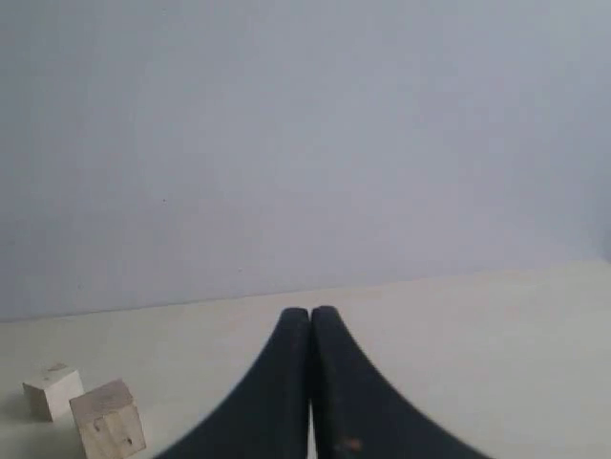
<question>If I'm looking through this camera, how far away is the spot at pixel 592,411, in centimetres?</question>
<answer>around 41.9 cm</answer>
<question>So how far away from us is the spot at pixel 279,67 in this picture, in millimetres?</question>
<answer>around 639 mm</answer>
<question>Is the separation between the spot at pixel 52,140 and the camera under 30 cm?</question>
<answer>no</answer>
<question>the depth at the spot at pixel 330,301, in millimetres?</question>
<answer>around 684 mm</answer>
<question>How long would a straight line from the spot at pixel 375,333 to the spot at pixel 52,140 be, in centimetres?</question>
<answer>around 52.1 cm</answer>
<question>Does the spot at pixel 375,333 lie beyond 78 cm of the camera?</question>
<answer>no</answer>
